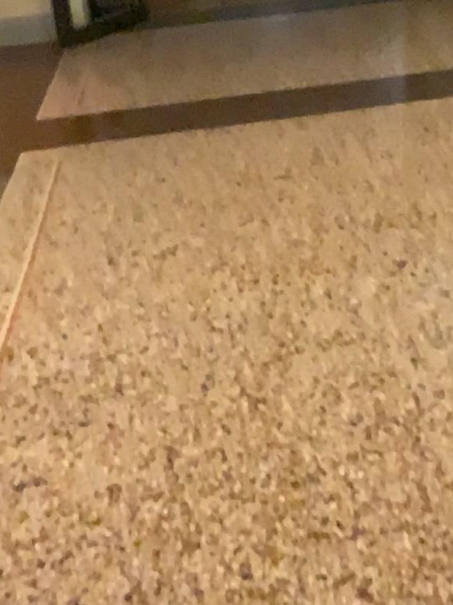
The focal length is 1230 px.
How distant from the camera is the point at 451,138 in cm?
471

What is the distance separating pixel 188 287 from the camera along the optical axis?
12.2 feet

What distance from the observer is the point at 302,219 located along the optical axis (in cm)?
412

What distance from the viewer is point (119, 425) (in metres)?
3.01

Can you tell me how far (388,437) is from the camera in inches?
109

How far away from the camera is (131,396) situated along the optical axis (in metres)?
3.14

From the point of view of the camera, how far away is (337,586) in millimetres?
2329

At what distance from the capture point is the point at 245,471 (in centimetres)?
274
